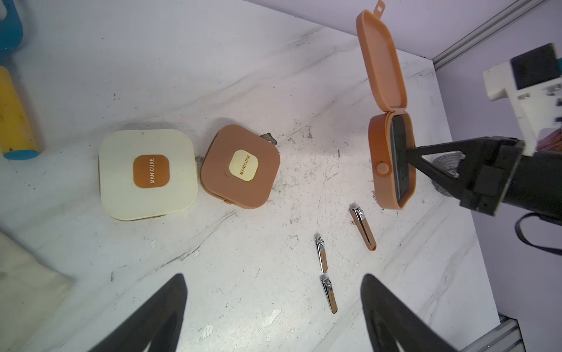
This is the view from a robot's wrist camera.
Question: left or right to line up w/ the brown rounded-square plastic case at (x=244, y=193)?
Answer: left

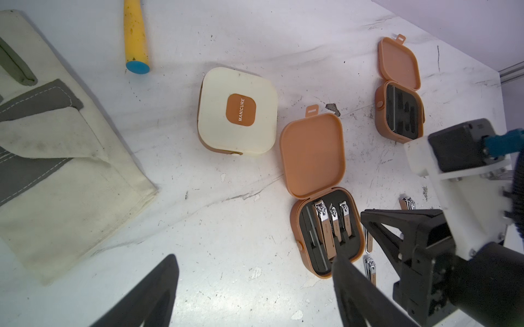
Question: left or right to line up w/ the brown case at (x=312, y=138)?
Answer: right

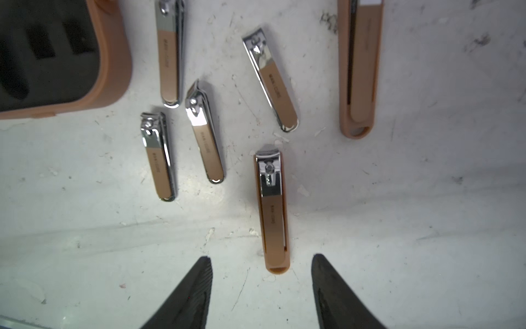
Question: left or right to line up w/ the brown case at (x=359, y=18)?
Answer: right

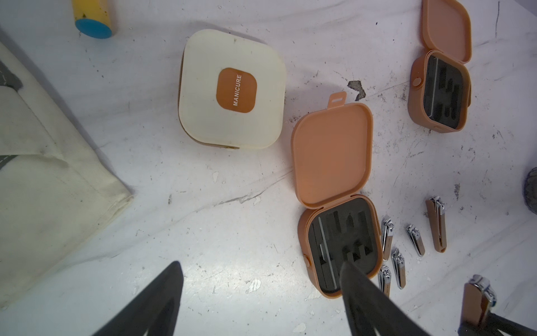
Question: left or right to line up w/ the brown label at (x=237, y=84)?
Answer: left

